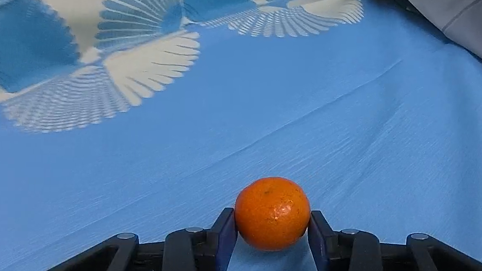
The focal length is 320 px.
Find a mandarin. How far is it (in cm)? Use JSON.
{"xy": [272, 209], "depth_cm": 12.6}
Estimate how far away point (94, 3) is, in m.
0.34
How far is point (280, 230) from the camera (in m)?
0.12
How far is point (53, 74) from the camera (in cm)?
33.7
